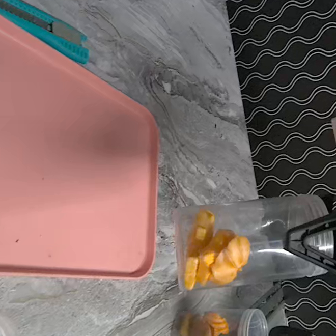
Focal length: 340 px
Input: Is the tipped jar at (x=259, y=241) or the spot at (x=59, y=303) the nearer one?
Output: Of the spot at (x=59, y=303) and the tipped jar at (x=259, y=241), the one nearer the lens is the tipped jar at (x=259, y=241).
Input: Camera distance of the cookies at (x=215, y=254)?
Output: In camera coordinates, the cookies at (x=215, y=254) has a depth of 0.255 metres.
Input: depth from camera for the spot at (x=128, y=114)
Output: The spot at (x=128, y=114) lies at roughly 0.485 metres from the camera.
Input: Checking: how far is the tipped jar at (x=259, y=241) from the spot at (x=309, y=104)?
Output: The actual distance between the tipped jar at (x=259, y=241) and the spot at (x=309, y=104) is close to 0.584 metres.
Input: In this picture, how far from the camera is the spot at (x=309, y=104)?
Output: The estimated depth of the spot at (x=309, y=104) from the camera is 0.754 metres.
